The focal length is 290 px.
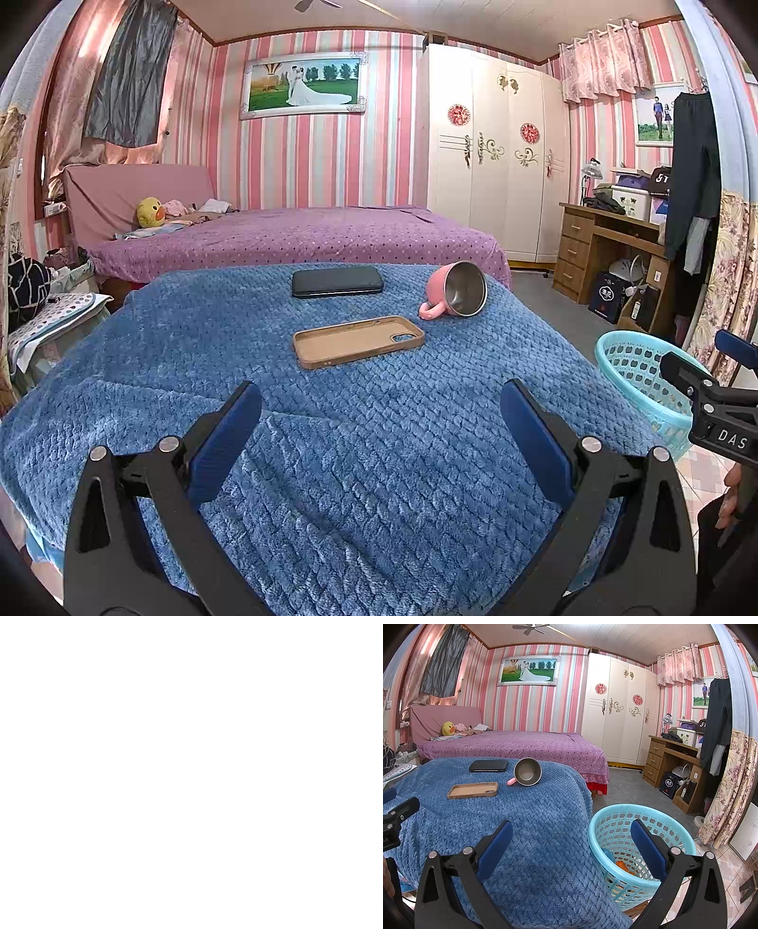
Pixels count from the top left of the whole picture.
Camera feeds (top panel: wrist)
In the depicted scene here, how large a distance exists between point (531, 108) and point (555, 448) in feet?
10.419

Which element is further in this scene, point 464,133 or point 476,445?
point 464,133

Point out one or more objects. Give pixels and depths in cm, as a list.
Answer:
- tan phone case (358, 342): 34.4 cm

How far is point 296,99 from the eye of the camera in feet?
8.005

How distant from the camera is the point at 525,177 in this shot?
2374 millimetres

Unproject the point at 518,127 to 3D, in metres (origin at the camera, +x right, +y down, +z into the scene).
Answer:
(1.319, -1.645, 2.195)

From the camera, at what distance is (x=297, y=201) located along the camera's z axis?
2.877 metres

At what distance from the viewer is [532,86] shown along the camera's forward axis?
2.028 m

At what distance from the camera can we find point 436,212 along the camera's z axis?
2441mm

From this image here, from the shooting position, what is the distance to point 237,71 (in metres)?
2.187

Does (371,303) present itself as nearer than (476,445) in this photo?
No

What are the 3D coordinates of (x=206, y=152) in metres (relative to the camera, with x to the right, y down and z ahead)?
(-1.913, -1.646, 2.520)

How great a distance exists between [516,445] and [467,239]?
1.060m

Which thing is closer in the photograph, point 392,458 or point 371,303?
point 392,458

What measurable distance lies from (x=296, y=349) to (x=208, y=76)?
11.965ft

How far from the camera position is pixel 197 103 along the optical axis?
2.125 m

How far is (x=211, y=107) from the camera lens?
231.6 cm

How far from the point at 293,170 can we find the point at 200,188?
1005 mm
